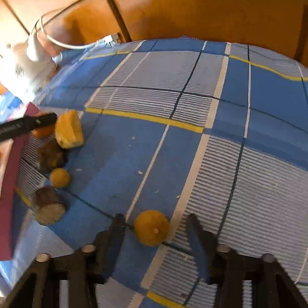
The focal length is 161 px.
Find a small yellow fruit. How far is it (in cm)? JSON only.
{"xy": [151, 227], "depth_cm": 10.8}
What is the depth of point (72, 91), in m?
0.236
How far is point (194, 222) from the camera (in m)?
0.104
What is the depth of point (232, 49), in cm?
18.3
